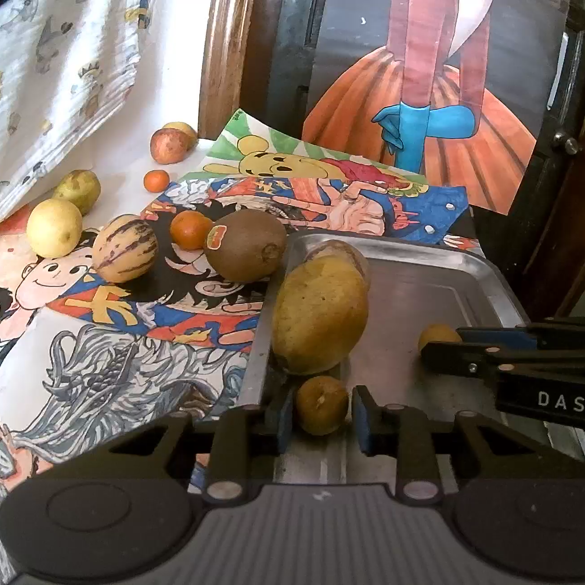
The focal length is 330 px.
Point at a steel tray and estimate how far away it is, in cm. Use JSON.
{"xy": [432, 288], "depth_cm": 27.4}
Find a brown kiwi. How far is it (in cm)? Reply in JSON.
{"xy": [245, 245], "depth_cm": 21.3}
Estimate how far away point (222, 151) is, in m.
0.481
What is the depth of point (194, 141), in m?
0.498
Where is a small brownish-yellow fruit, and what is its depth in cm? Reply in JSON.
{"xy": [322, 405], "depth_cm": 14.1}
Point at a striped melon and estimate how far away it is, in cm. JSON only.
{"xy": [124, 254], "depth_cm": 19.7}
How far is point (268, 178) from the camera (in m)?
0.373
